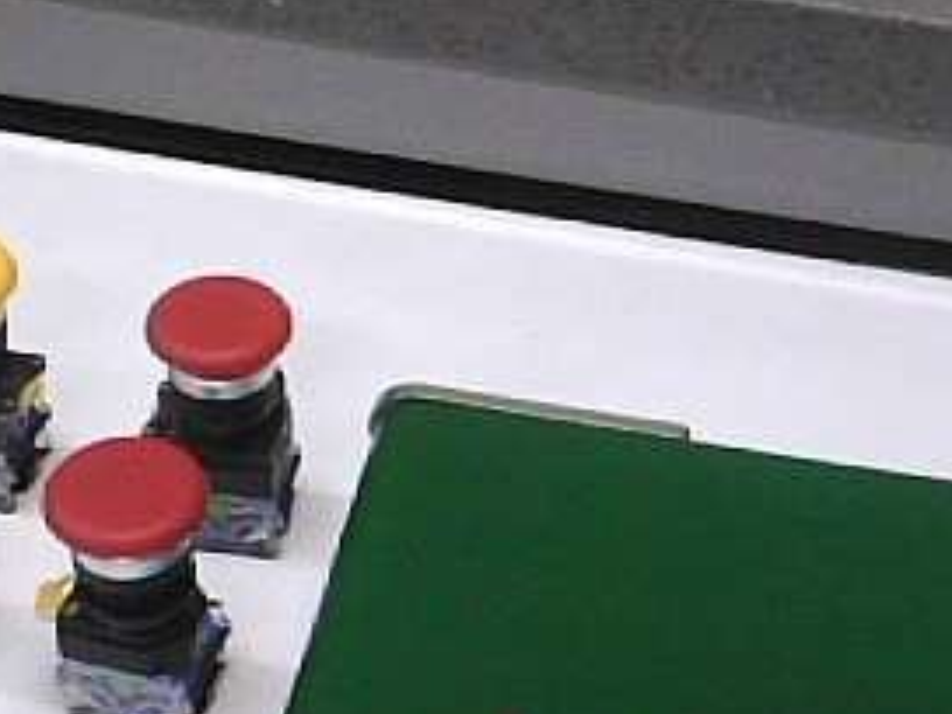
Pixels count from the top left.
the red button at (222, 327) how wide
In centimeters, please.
3.7 cm
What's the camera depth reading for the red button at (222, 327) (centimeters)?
44.5 cm
